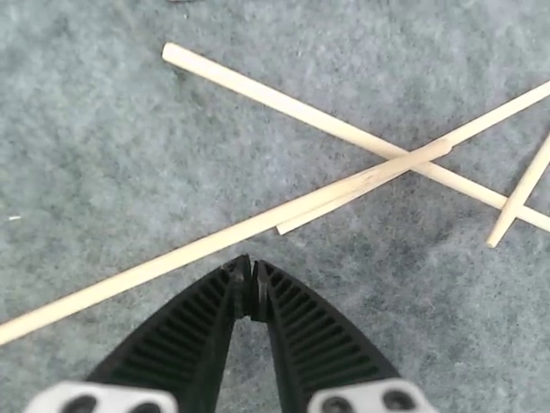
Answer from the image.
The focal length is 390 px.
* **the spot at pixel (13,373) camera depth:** 12.3 cm
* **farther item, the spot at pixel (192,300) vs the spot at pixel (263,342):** the spot at pixel (263,342)
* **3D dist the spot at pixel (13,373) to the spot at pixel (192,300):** 7.0 cm
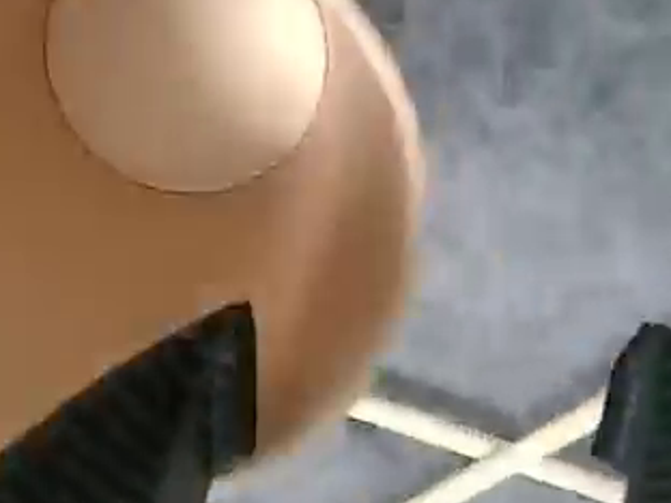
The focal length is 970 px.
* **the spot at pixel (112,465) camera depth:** 10.1 cm
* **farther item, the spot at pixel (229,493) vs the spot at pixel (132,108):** the spot at pixel (229,493)
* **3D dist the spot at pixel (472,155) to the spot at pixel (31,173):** 8.6 cm
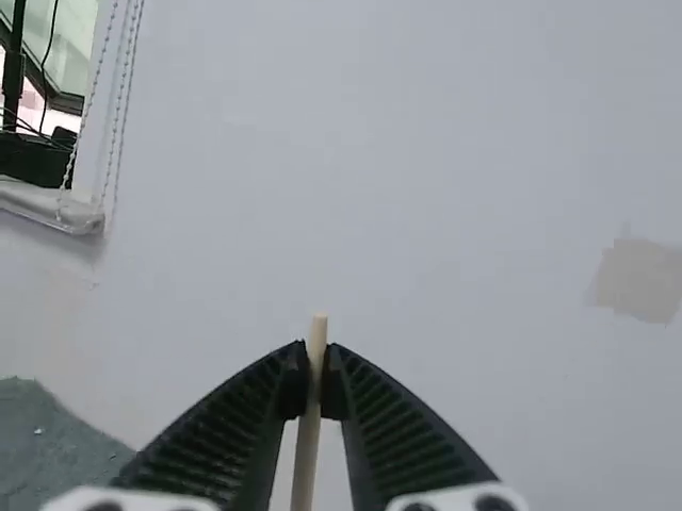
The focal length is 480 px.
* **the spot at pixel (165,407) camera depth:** 57.2 cm
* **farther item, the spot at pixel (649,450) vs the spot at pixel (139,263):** the spot at pixel (139,263)
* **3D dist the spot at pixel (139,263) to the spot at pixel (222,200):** 13.6 cm
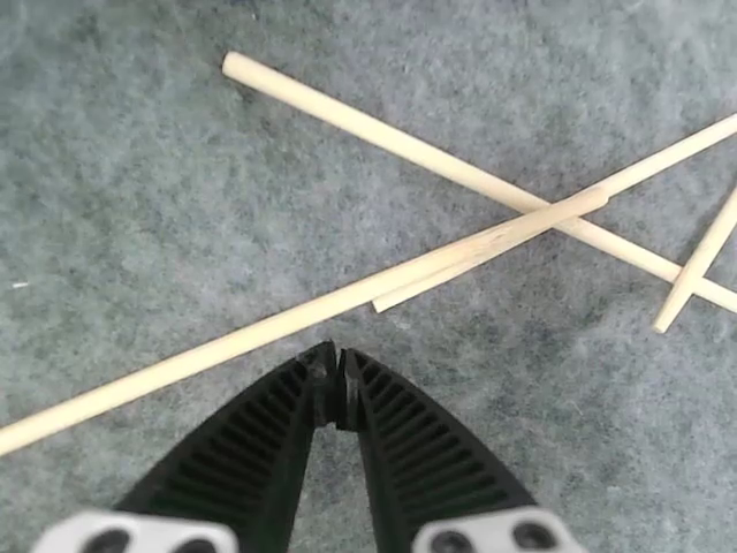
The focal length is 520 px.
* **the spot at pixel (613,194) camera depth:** 16.1 cm
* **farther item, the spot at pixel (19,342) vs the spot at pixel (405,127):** the spot at pixel (405,127)
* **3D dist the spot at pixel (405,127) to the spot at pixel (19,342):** 11.0 cm
